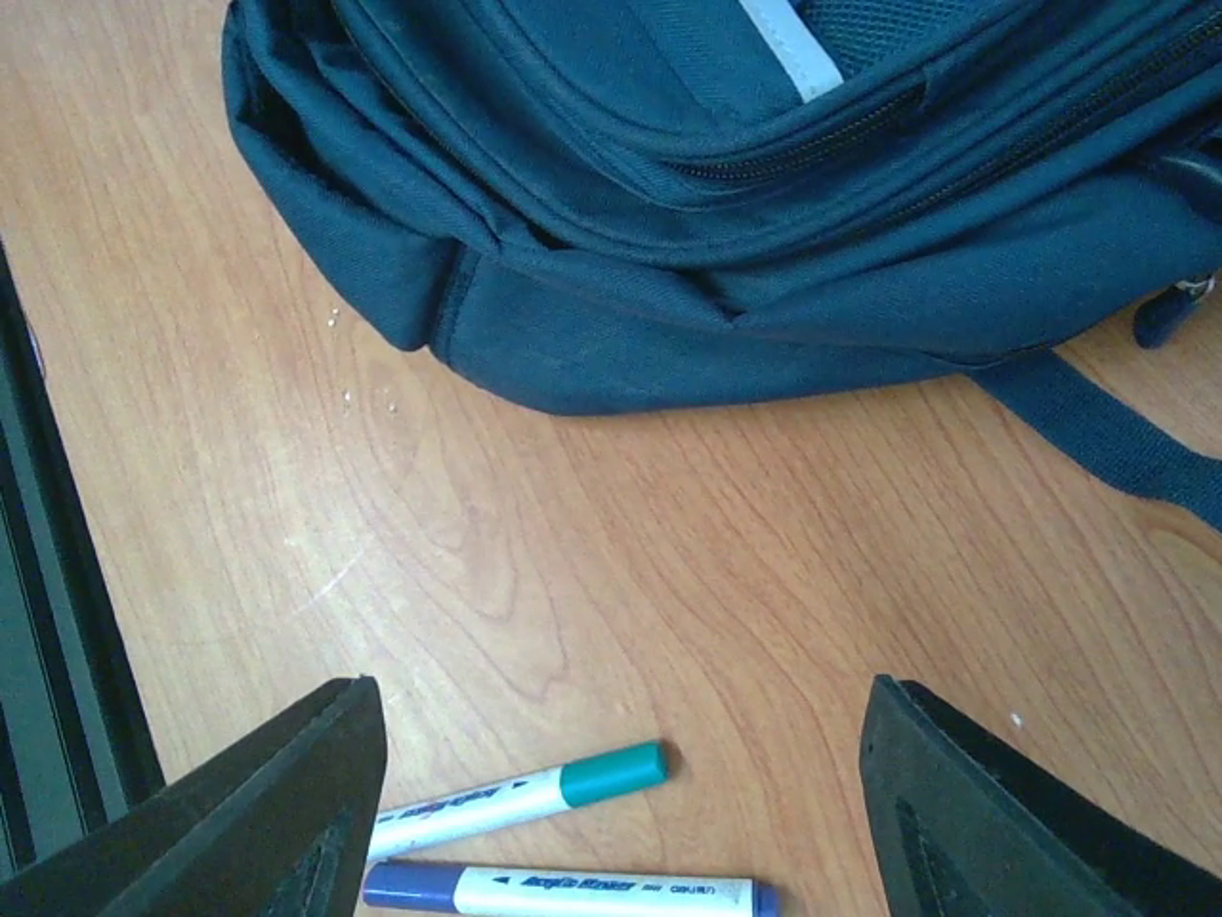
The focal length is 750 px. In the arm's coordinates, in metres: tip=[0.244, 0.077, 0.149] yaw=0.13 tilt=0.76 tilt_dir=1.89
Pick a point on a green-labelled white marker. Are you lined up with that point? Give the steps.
Green-labelled white marker: at (587, 782)
Spot straight below the gripper: (703, 701)
Offset right in the picture ≈ -0.034 m
Offset up in the picture ≈ -0.023 m
Picture right, in the arm's axes = (cos(yaw), sin(yaw)) = (cos(0.13), sin(0.13)) = (0.992, 0.130)
Picture up, in the arm's axes = (-sin(yaw), cos(yaw)) = (-0.130, 0.992)
Move = offset right * picture right + offset up * picture up = -0.034 * (0.992, 0.130) + (-0.023) * (-0.130, 0.992) = (-0.031, -0.027) m
New position = tip + move = (0.244, 0.077) + (-0.031, -0.027) = (0.213, 0.050) m
Distance to move = sqrt((-0.031)^2 + (-0.027)^2) = 0.041 m
Lined up (within 0.02 m)? 0.041 >= 0.02, so no
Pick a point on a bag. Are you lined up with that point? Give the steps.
Bag: at (625, 205)
Spot straight below the gripper: (703, 701)
Offset right in the picture ≈ -0.010 m
Offset up in the picture ≈ 0.121 m
Picture right, in the arm's axes = (cos(yaw), sin(yaw)) = (cos(0.13), sin(0.13)) = (0.992, 0.130)
Picture up, in the arm's axes = (-sin(yaw), cos(yaw)) = (-0.130, 0.992)
Move = offset right * picture right + offset up * picture up = -0.010 * (0.992, 0.130) + 0.121 * (-0.130, 0.992) = (-0.026, 0.119) m
New position = tip + move = (0.244, 0.077) + (-0.026, 0.119) = (0.218, 0.196) m
Distance to move = sqrt((-0.026)^2 + 0.119^2) = 0.122 m
Lined up (within 0.02 m)? 0.122 >= 0.02, so no
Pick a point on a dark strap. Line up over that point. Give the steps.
Dark strap: at (1072, 411)
Spot straight below the gripper: (703, 701)
Offset right in the picture ≈ 0.113 m
Offset up in the picture ≈ 0.084 m
Picture right, in the arm's axes = (cos(yaw), sin(yaw)) = (cos(0.13), sin(0.13)) = (0.992, 0.130)
Picture up, in the arm's axes = (-sin(yaw), cos(yaw)) = (-0.130, 0.992)
Move = offset right * picture right + offset up * picture up = 0.113 * (0.992, 0.130) + 0.084 * (-0.130, 0.992) = (0.101, 0.098) m
New position = tip + move = (0.244, 0.077) + (0.101, 0.098) = (0.345, 0.175) m
Distance to move = sqrt(0.101^2 + 0.098^2) = 0.141 m
Already lined up (within 0.02 m)? 0.141 >= 0.02, so no
